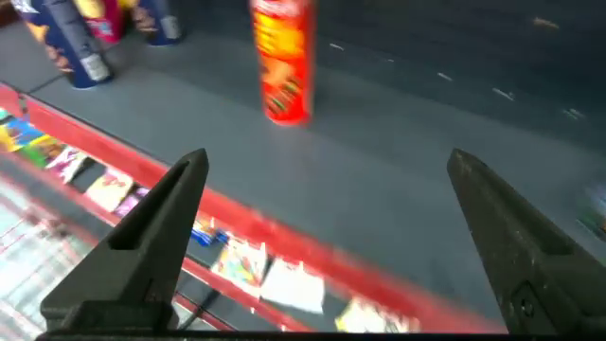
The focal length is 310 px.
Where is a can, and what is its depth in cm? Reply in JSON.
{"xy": [53, 19], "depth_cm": 39.3}
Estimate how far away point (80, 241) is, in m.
1.24
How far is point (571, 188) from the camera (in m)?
0.38
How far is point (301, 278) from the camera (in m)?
0.69
